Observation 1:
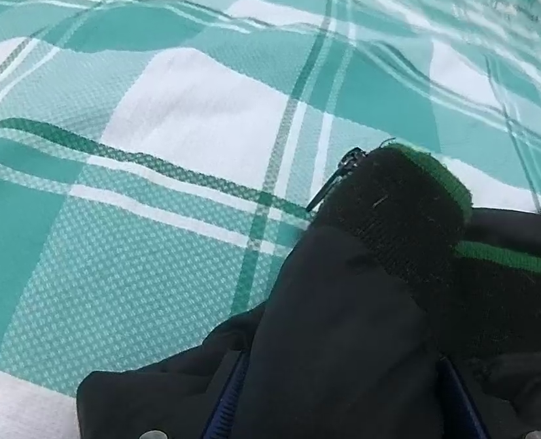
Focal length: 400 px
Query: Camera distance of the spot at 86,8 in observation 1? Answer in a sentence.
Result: Relative to the camera, the spot at 86,8 in observation 1 sits at a depth of 26.7 cm.
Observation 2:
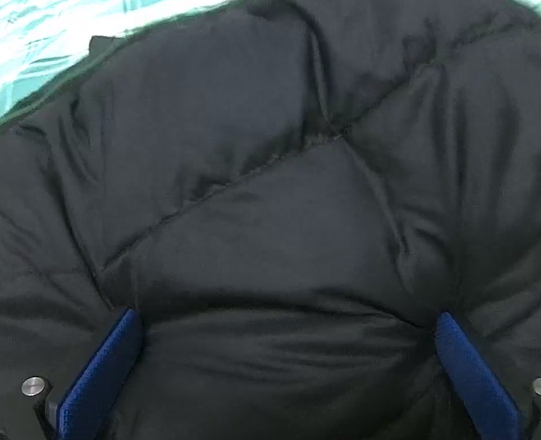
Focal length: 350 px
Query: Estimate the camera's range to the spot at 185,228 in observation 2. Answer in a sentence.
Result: Along the camera's viewing axis, the spot at 185,228 in observation 2 is 13.3 cm out.
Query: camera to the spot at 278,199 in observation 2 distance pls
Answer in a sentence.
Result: The picture puts the spot at 278,199 in observation 2 at a depth of 13.4 cm.
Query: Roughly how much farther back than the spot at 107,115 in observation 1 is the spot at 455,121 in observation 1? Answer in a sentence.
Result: Relative to the camera, the spot at 455,121 in observation 1 is deeper than the spot at 107,115 in observation 1 by 10.0 cm.
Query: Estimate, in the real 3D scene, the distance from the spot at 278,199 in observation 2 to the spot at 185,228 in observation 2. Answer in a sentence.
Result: The distance of the spot at 278,199 in observation 2 from the spot at 185,228 in observation 2 is about 3.7 cm.
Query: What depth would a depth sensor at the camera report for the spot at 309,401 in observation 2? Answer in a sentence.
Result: Along the camera's viewing axis, the spot at 309,401 in observation 2 is 10.4 cm out.
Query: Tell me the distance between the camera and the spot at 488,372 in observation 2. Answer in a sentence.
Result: The depth of the spot at 488,372 in observation 2 is 7.6 cm.
